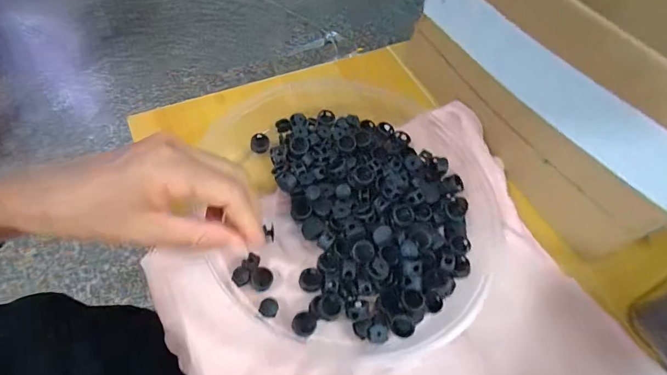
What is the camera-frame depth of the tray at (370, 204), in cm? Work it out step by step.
Edges: (211, 258), (500, 258)
True size across the view: about 24.4 cm
Apparent size = 500 - 211 = 289 px
Focal length: about 380 px
Distance from the camera = focal length * true size / apparent size = 380 * 24.4 / 289 = 32.1 cm
